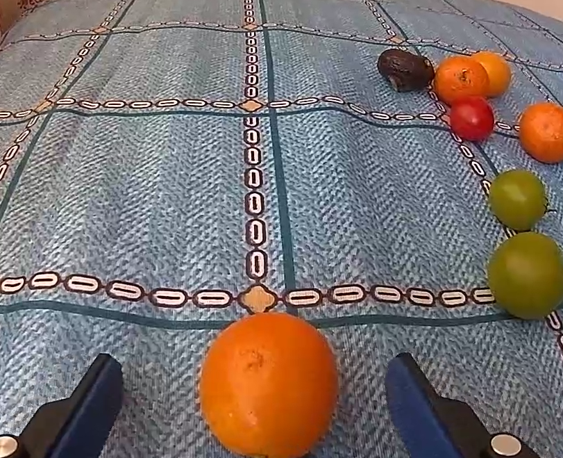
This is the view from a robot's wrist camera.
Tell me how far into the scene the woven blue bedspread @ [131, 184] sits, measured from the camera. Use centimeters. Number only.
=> 18.3
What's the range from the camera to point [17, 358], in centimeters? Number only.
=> 11.8
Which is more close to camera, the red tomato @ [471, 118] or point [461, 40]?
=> red tomato @ [471, 118]
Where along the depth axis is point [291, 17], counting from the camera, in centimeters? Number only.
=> 33.9
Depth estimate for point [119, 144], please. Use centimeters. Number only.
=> 20.3
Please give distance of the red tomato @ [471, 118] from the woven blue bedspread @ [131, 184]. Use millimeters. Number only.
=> 190
